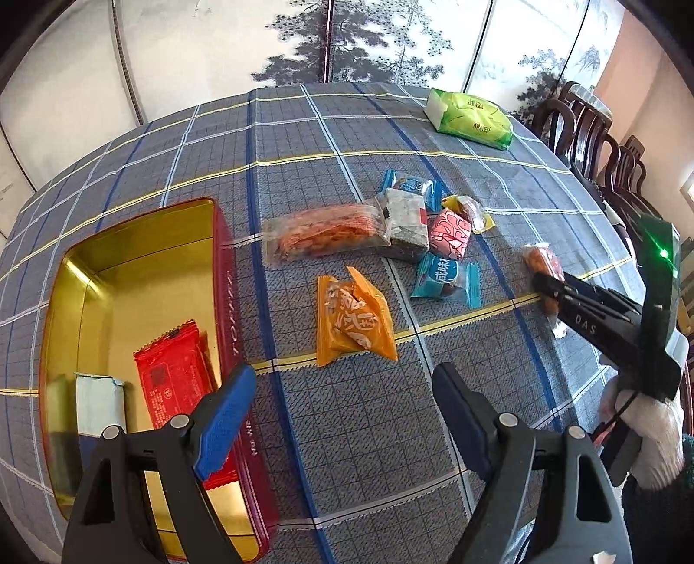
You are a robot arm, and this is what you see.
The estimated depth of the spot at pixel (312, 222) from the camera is 20 centimeters.
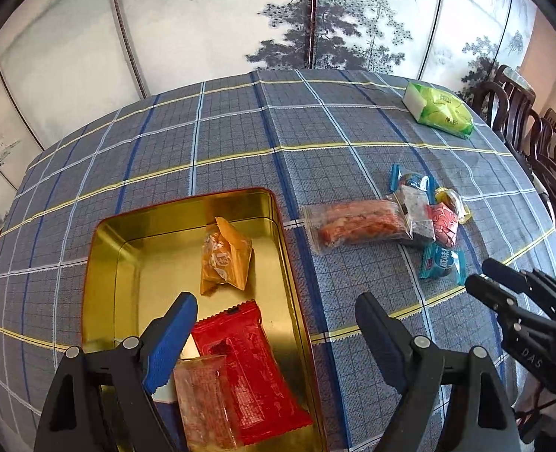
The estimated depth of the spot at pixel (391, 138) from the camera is 30 centimeters.
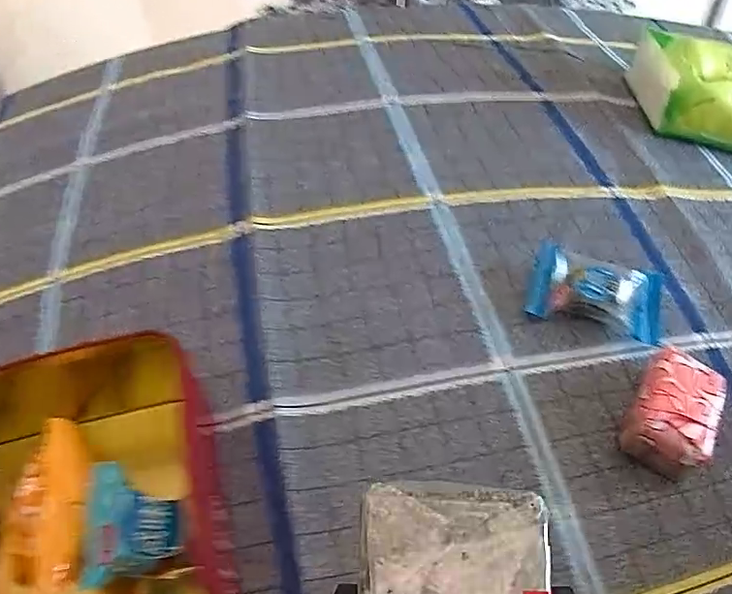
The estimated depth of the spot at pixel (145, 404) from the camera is 23 centimeters.
